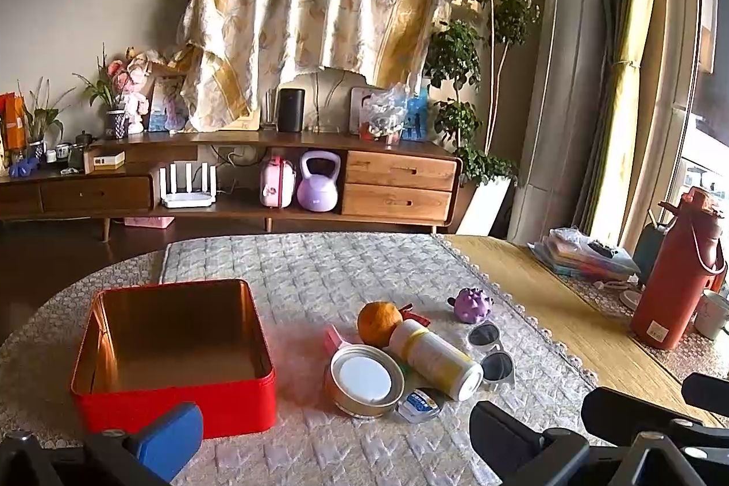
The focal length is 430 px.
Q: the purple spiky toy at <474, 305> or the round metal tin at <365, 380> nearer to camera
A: Going with the round metal tin.
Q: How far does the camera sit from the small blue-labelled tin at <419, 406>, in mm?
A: It's 407 mm away.
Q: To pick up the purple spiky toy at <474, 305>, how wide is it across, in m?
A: Somewhere near 0.051 m.
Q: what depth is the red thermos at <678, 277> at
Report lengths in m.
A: I'd estimate 0.519 m.
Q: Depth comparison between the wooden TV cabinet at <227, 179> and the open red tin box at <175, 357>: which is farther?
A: The wooden TV cabinet lies farther out.
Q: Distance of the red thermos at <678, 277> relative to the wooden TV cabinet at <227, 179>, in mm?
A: roughly 1959 mm
